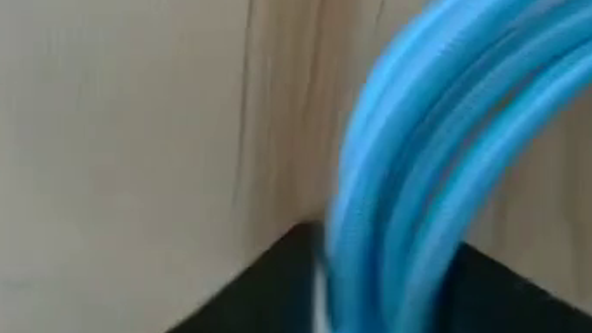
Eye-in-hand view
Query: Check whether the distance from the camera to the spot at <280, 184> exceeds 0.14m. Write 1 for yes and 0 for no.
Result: 0
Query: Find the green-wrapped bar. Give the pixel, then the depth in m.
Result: I don't see the green-wrapped bar anywhere in the frame.
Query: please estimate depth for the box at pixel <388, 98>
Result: I can't spot any box.
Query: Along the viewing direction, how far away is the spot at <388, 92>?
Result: 0.088m or so.
